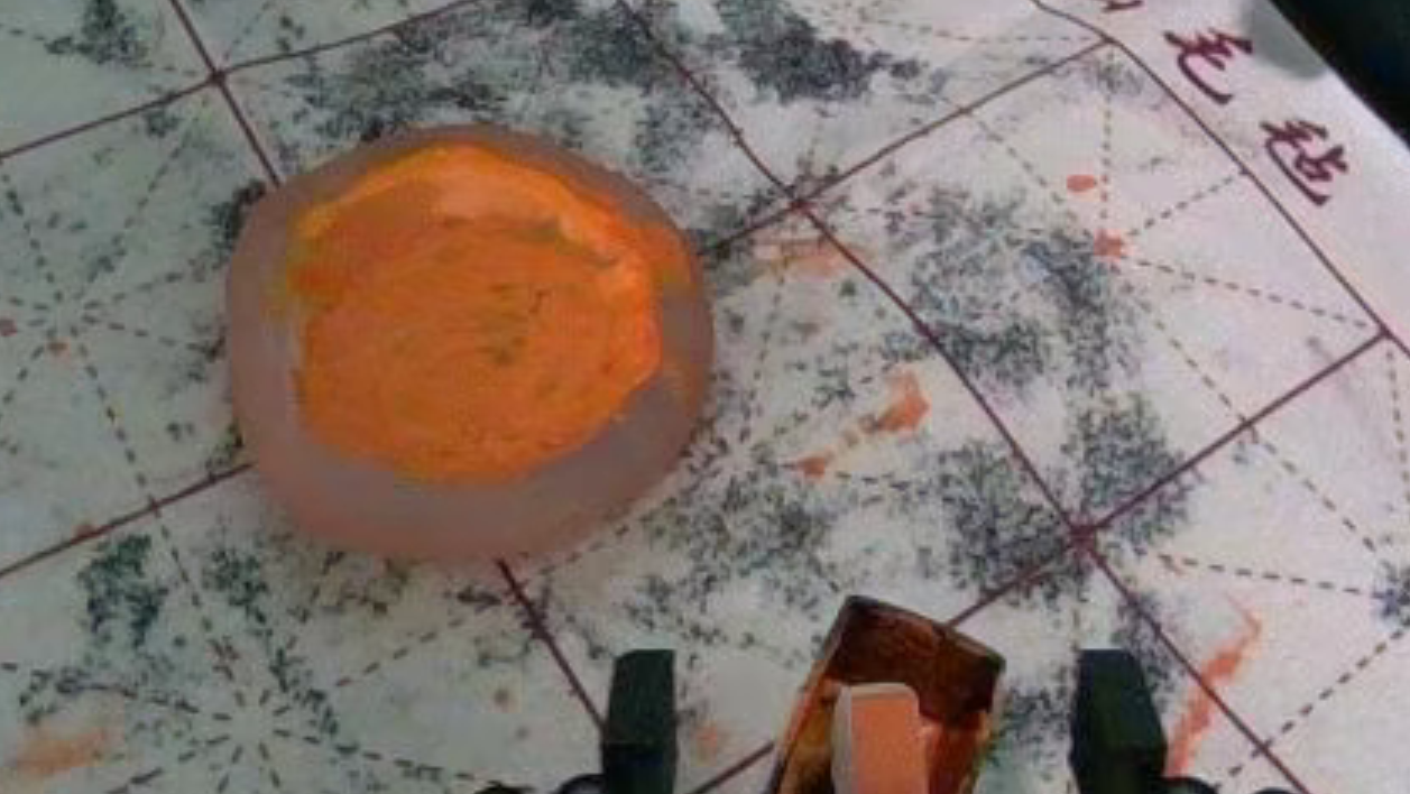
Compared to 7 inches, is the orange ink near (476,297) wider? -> no
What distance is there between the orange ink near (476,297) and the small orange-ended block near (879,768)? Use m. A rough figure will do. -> 0.14 metres
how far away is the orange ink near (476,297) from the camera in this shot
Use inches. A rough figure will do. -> 10 inches
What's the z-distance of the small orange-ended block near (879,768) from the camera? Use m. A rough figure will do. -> 0.17 metres
